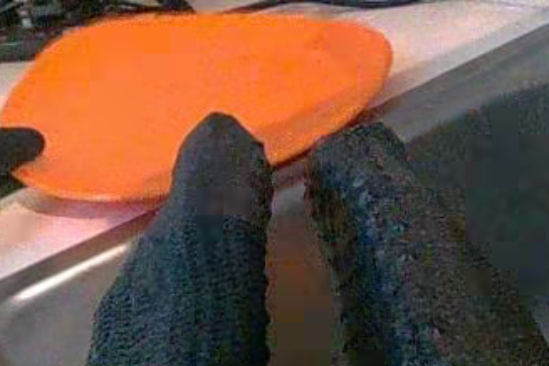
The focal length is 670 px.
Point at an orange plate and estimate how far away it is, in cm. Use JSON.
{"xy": [118, 91], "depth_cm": 41.7}
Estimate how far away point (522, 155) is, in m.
0.364
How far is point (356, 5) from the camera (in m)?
0.565
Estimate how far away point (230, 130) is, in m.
0.096
